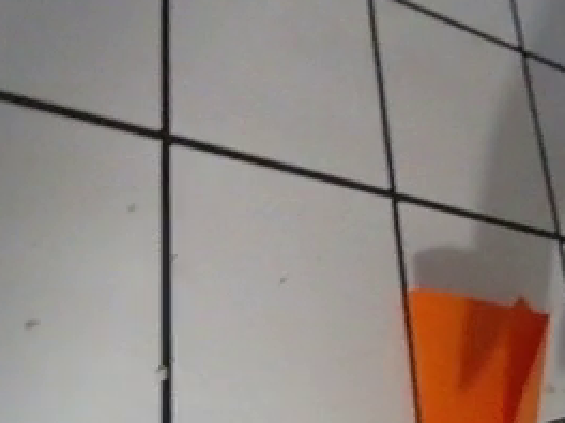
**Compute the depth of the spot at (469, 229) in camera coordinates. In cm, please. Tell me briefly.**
Along the camera's viewing axis, the spot at (469, 229) is 35.2 centimeters out.

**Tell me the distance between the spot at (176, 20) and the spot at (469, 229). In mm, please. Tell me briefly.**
The distance of the spot at (176, 20) from the spot at (469, 229) is about 147 millimeters.

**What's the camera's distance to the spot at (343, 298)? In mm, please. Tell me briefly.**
Along the camera's viewing axis, the spot at (343, 298) is 299 millimeters out.

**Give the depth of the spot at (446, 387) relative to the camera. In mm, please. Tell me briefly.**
Relative to the camera, the spot at (446, 387) sits at a depth of 312 millimeters.

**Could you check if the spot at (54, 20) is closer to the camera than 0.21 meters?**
nope

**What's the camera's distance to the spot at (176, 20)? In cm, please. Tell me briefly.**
The distance from the camera to the spot at (176, 20) is 30.1 centimeters.

